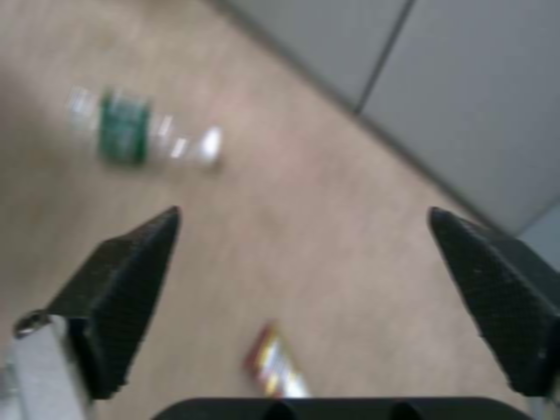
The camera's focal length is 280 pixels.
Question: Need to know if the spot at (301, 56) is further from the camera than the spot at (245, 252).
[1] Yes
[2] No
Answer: 1

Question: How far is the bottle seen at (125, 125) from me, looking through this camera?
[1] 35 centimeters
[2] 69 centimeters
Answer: 1

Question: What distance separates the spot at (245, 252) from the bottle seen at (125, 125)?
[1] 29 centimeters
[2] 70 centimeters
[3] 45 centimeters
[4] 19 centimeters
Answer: 4

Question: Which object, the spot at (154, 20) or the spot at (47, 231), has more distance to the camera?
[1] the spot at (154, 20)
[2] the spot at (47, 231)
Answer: 1

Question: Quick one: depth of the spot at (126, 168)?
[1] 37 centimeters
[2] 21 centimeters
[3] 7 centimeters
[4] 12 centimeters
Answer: 1

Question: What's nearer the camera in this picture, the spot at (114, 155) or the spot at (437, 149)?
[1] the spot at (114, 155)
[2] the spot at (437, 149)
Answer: 1

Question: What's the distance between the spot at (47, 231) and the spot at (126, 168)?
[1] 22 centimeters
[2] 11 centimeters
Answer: 2

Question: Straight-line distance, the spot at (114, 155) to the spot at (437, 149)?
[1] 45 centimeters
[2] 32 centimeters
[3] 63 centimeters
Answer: 3

